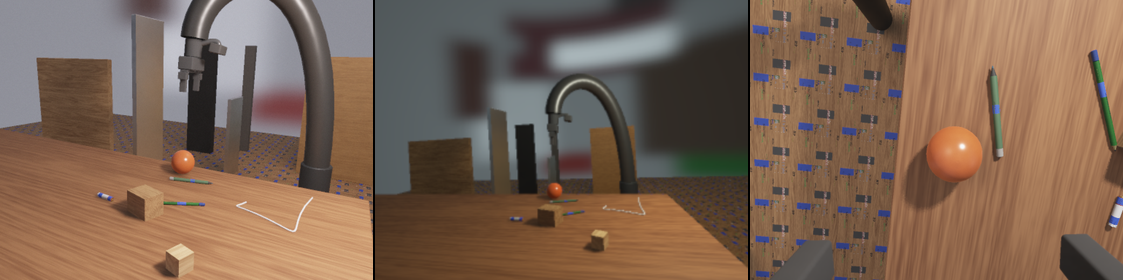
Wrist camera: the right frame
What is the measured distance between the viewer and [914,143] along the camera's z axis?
334 millimetres

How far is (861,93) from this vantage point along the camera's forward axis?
41.45 inches

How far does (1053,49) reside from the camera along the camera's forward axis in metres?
0.321

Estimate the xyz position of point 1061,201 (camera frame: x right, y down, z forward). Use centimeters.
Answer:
(17.6, 8.6, 36.0)

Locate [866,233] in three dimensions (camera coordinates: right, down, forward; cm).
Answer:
(-32.2, 43.0, 116.9)

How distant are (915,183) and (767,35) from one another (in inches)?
40.24

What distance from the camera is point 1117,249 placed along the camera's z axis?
0.379m

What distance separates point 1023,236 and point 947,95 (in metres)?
0.229

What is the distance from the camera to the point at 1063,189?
35.7cm

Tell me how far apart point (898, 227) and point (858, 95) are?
81.0cm

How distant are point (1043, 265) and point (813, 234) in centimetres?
109.0

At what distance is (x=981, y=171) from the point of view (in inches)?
13.62

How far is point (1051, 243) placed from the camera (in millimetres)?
372

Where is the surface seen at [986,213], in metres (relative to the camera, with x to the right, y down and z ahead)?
(0.070, 0.103, 0.358)

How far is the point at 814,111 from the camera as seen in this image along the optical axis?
1.057 meters

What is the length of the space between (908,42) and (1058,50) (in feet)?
0.614

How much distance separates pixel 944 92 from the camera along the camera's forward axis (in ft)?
1.064
